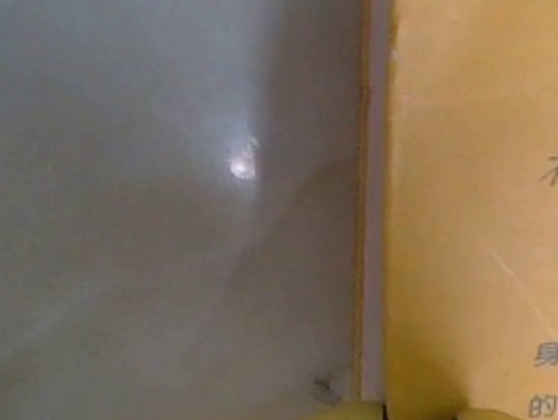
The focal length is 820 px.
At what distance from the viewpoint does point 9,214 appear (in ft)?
0.241

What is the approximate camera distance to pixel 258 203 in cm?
8.6

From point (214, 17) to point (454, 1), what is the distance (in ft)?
0.074

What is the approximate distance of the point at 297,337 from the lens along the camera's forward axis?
95 mm

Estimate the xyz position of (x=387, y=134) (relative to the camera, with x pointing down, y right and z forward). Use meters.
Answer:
(-0.008, 0.011, 0.082)

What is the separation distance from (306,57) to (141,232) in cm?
2.3

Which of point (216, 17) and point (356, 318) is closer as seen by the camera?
point (216, 17)

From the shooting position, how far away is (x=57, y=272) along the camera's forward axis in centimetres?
7.8

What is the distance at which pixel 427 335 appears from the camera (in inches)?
3.57

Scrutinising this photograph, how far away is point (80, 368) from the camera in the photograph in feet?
0.271

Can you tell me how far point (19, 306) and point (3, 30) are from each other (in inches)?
0.96

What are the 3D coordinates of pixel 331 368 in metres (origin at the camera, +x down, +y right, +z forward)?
(0.019, 0.007, 0.100)

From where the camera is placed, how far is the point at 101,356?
83mm

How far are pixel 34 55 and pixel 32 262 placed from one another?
0.018 meters

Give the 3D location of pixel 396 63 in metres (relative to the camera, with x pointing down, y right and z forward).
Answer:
(-0.014, 0.011, 0.078)

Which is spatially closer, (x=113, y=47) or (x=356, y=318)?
(x=113, y=47)

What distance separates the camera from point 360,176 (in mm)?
89

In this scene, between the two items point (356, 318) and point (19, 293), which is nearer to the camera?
point (19, 293)

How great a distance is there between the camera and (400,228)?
0.085 meters

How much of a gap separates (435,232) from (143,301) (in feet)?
0.099

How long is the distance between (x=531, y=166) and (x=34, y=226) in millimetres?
48
